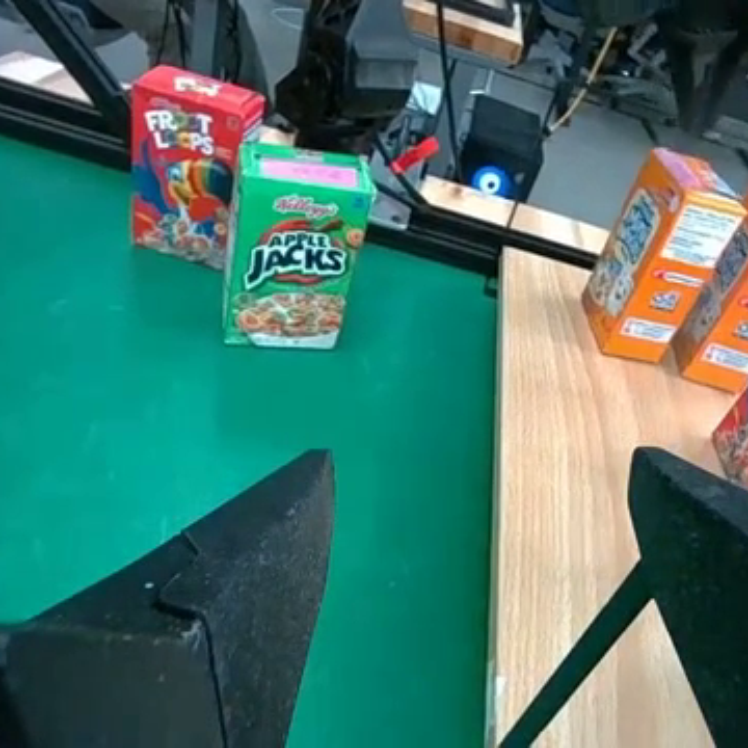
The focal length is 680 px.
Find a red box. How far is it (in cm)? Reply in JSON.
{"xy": [196, 113], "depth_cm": 42.7}
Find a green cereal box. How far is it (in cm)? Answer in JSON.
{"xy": [306, 188], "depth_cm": 37.3}
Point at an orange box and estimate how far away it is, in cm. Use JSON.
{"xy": [680, 219], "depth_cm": 39.4}
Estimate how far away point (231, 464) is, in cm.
36.2
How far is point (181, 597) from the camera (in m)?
0.062
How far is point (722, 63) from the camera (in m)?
0.377
